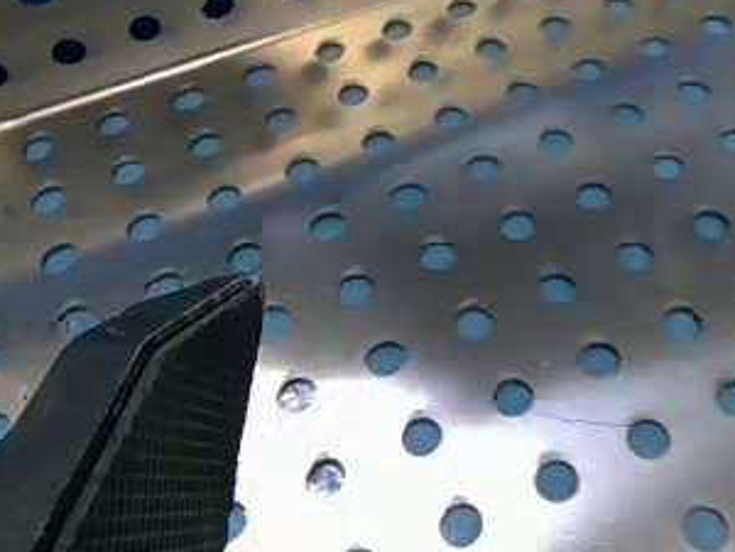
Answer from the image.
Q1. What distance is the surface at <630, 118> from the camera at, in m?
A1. Looks like 0.184 metres.

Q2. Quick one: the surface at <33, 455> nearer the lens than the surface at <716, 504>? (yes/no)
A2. yes

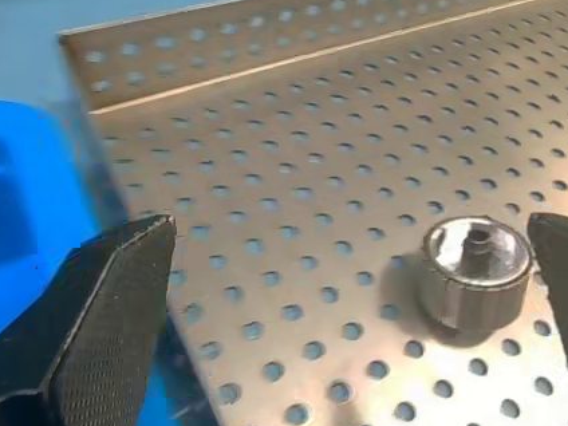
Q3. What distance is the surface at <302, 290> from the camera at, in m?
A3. Looks like 0.190 metres.

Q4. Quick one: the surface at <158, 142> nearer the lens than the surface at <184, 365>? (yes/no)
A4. no

